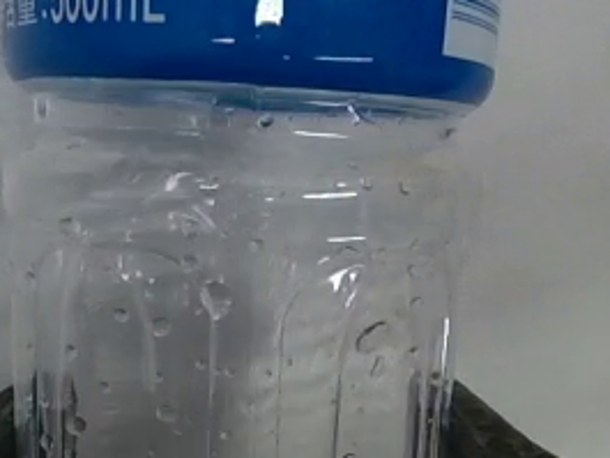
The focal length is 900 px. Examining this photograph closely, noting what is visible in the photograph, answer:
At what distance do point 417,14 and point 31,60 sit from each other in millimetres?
41

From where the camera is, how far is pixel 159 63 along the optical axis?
0.296 ft

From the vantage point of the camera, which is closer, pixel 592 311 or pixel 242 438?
pixel 242 438

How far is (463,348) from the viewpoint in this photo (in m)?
0.198

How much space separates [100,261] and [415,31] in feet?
0.139

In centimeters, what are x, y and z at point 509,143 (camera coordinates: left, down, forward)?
(-4.5, -1.8, 20.1)

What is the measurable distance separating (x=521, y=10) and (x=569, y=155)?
3.4 cm

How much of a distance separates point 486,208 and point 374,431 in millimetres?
100

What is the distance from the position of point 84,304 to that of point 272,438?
27mm

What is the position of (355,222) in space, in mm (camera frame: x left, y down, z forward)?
(-6, -1, 105)

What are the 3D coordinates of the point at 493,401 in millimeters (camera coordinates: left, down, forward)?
(-43, 39, 202)

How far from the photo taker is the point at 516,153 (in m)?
0.202

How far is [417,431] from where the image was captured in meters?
0.113

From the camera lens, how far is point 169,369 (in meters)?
0.101

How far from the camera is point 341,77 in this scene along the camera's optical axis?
92 mm

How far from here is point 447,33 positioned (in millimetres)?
96

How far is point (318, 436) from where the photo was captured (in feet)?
0.344

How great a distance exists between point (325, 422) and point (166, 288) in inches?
0.96

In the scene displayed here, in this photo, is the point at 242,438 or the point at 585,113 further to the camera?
the point at 585,113

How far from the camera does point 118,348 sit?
0.333 ft

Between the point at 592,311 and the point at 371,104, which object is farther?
the point at 592,311
